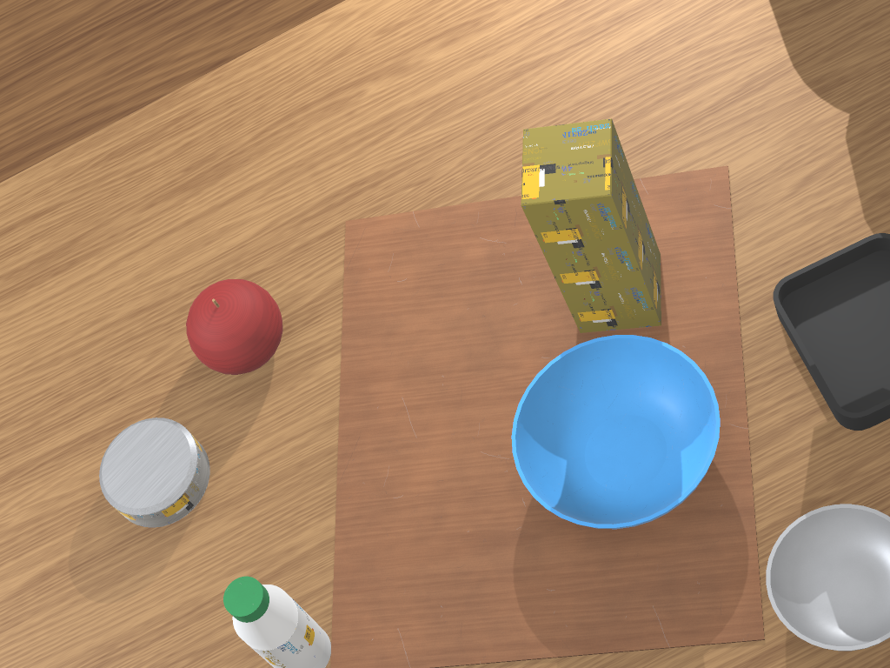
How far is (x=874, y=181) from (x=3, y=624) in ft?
2.56

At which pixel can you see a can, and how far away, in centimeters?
(155, 472), 153.3 centimeters

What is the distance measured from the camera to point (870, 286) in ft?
4.83

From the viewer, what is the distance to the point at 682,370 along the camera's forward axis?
4.742 feet

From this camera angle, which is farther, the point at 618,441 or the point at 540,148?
the point at 618,441

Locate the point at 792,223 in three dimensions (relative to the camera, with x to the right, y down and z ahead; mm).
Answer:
(275, -88, 1518)

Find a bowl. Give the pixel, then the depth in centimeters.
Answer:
(615, 431), 147.1 centimeters

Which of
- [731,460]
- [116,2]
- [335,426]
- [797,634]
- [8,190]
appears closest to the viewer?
[797,634]

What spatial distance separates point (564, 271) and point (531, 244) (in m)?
0.14

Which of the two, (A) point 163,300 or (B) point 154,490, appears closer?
(B) point 154,490

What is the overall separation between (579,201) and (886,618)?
0.36m

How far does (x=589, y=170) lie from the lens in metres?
1.35

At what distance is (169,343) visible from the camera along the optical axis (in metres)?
1.63

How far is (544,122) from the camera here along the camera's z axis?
5.342ft

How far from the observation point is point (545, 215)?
53.73 inches

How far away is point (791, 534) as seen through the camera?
1.38m

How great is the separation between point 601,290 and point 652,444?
123mm

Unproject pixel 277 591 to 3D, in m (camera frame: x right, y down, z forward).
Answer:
(-0.121, 0.185, 1.385)

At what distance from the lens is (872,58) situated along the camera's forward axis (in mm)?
1568
